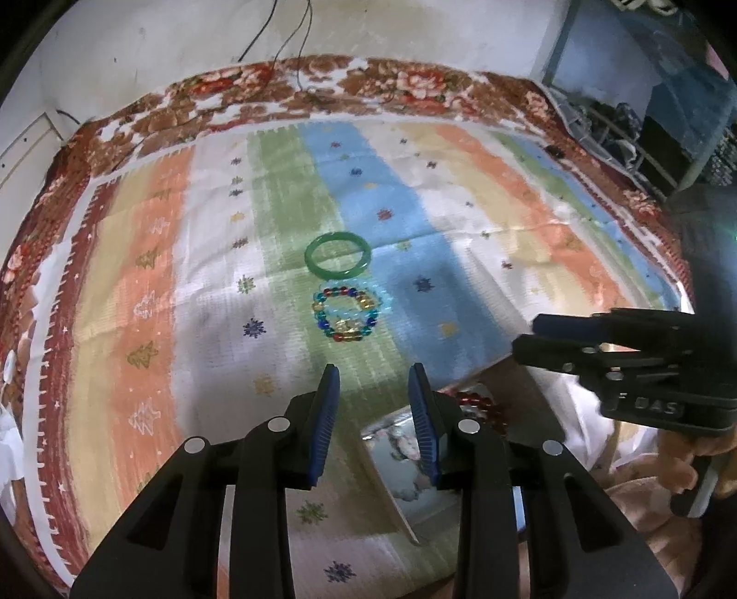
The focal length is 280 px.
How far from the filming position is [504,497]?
1.92 inches

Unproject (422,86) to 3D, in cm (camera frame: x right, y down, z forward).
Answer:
(15.6, -69.7, 70.2)

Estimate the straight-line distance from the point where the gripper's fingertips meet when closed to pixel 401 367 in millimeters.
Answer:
135

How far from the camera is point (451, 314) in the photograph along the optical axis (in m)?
0.301

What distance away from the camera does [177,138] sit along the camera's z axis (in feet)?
1.467

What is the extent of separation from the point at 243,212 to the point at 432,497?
1.285ft

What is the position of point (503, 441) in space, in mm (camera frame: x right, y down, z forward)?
(38, 40, 69)

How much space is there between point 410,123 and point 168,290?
61.8cm

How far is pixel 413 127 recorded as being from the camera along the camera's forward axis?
22.26 inches

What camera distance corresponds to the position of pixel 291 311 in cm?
27.5

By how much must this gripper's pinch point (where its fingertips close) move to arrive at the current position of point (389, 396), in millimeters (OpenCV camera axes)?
(15, 47, 115)

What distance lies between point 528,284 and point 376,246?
20.3 cm

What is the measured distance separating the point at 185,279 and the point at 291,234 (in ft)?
0.456

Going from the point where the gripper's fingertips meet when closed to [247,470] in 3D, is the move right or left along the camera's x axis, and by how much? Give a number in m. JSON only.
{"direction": "left", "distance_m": 0.031}

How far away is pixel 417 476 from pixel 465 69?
1.207 metres

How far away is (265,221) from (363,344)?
0.204 m

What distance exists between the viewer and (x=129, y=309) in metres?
0.240

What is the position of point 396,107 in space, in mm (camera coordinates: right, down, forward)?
(63, -537, 636)

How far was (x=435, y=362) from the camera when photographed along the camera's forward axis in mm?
268

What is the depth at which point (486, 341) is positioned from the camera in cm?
28.5

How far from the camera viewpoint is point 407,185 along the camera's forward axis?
0.409 meters

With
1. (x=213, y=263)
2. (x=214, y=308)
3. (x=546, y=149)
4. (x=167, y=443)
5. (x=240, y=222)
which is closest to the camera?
(x=167, y=443)

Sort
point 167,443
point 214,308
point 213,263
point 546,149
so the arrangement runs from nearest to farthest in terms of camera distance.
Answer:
point 167,443
point 214,308
point 213,263
point 546,149

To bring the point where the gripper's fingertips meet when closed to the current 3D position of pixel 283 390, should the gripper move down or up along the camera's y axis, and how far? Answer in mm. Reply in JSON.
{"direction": "down", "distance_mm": 41}

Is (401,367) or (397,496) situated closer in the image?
(397,496)

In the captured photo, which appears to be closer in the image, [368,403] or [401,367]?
[368,403]

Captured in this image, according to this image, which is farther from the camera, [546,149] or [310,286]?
[546,149]
